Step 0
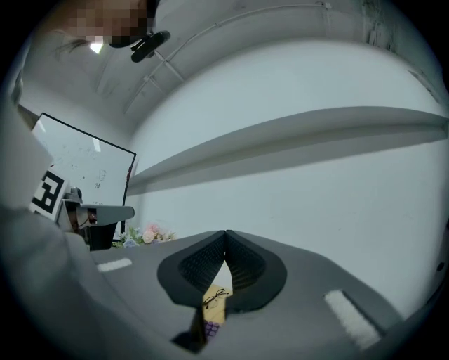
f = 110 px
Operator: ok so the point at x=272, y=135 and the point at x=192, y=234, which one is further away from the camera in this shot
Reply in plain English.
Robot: It would be the point at x=192, y=234.
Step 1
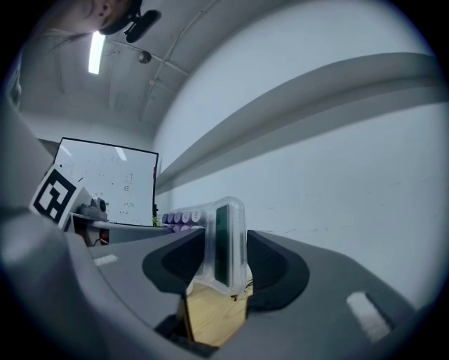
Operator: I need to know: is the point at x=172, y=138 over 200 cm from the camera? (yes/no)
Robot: No
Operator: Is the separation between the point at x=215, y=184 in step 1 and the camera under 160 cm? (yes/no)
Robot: Yes
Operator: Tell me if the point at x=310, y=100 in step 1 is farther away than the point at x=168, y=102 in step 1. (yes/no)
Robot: No
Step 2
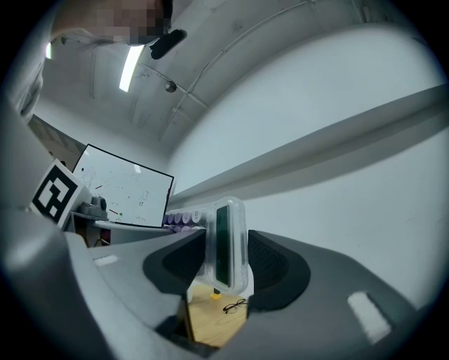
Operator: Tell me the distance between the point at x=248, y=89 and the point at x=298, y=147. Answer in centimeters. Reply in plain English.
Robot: Roughly 90.5 cm.
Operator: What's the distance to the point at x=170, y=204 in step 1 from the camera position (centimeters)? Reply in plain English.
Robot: Depth: 111.0 cm.
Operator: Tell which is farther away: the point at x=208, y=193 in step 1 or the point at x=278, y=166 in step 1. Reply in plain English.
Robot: Probably the point at x=208, y=193 in step 1.
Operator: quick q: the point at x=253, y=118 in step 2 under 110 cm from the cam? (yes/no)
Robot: Yes
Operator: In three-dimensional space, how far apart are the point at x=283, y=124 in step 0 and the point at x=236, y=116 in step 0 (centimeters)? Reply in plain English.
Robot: Approximately 21.4 cm.
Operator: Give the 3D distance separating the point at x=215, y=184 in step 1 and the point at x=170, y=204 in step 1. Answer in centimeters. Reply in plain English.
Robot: Close to 77.4 cm.
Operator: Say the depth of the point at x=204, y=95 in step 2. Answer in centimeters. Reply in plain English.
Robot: I'd estimate 150.9 cm.
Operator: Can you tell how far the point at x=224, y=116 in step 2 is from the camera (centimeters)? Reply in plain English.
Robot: 99.2 cm or so.
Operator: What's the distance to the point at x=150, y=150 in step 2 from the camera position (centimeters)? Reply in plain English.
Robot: The point at x=150, y=150 in step 2 sits about 230.6 cm away.
